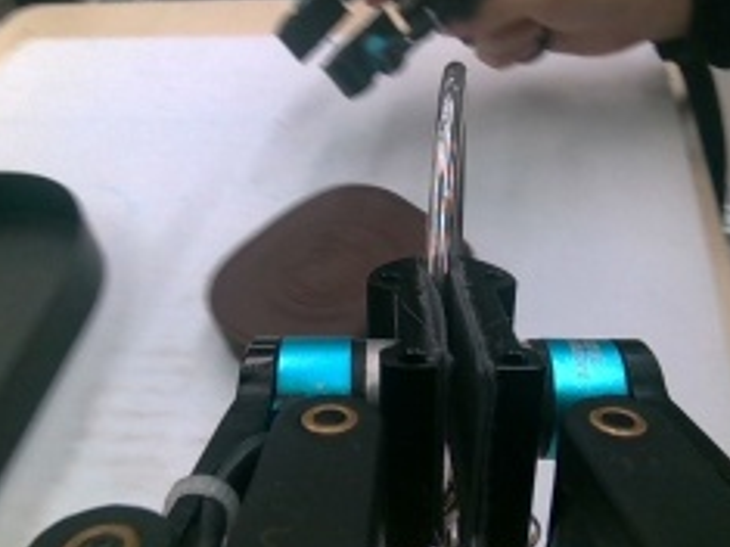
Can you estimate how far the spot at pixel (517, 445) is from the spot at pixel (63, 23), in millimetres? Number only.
623
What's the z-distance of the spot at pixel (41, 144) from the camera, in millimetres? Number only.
448
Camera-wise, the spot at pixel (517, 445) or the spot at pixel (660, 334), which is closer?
spot at pixel (517, 445)
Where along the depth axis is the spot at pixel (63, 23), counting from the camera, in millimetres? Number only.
589
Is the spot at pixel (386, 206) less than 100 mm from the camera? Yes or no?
no
